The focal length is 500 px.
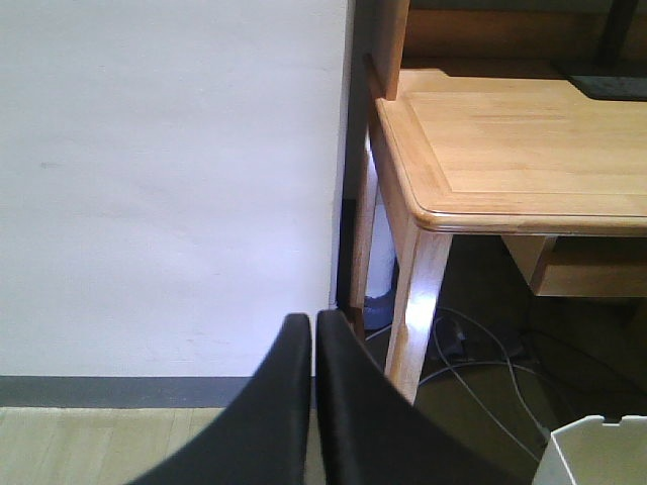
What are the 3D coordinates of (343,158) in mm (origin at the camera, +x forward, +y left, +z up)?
(800, -49, 101)

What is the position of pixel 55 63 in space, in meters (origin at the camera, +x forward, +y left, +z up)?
(0.694, 0.354, 0.218)

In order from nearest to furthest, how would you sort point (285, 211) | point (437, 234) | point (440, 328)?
point (437, 234)
point (285, 211)
point (440, 328)

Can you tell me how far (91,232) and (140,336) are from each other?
26.1 cm

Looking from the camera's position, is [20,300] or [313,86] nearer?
[313,86]

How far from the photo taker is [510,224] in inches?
19.61

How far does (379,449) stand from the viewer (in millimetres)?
65

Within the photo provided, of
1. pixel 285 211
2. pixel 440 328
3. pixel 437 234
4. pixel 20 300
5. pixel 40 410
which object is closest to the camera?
pixel 437 234

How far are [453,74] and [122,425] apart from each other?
972mm

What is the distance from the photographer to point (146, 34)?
0.675 meters

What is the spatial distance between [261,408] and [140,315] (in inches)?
38.19

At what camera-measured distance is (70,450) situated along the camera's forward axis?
1.037 meters

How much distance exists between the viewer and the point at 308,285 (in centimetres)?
93.8

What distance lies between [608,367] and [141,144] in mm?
1252

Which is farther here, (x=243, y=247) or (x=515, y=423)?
(x=515, y=423)

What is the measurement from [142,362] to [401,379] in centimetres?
61.2

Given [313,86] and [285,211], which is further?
[285,211]

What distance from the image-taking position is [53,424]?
42.55 inches

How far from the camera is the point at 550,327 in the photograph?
1.404 meters

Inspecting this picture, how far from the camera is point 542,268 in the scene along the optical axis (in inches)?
21.96

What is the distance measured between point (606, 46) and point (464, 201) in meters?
0.559

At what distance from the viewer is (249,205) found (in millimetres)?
833

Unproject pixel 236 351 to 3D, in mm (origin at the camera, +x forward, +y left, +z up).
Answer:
(1040, 158, -270)
